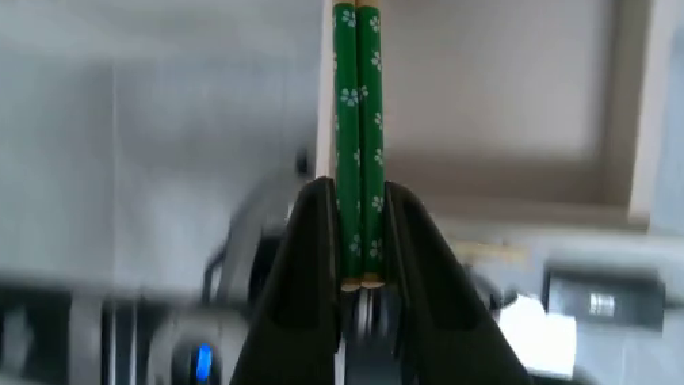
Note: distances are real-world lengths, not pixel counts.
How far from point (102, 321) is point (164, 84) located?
0.828 meters

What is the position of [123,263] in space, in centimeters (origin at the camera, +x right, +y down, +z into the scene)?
(-68.9, 22.5, 136.2)

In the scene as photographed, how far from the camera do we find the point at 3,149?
0.999 m

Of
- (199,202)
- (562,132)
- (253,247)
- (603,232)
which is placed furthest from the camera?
(199,202)

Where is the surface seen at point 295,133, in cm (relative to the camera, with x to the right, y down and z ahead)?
(-11.3, -14.3, 108.1)

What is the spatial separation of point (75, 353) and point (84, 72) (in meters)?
0.889

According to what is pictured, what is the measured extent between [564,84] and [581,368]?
610 mm

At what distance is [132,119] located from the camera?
1.248 metres

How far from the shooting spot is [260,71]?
109.6 centimetres

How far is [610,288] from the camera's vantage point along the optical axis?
33.01 inches

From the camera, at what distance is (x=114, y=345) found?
52.2cm

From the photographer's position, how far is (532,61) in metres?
0.621

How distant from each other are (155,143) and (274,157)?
15.10 inches

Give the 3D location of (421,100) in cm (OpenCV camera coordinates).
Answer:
(11.8, -13.6, 66.9)

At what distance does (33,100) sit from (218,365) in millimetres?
936

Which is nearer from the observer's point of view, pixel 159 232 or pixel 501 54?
pixel 501 54

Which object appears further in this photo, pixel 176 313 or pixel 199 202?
pixel 199 202

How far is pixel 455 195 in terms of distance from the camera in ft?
2.121

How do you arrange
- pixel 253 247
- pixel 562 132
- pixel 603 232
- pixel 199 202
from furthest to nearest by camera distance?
pixel 199 202
pixel 253 247
pixel 562 132
pixel 603 232

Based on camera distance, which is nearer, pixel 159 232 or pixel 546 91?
pixel 546 91

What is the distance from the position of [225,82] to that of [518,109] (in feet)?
2.495

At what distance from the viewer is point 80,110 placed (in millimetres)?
1167

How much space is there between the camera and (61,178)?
3.741 feet
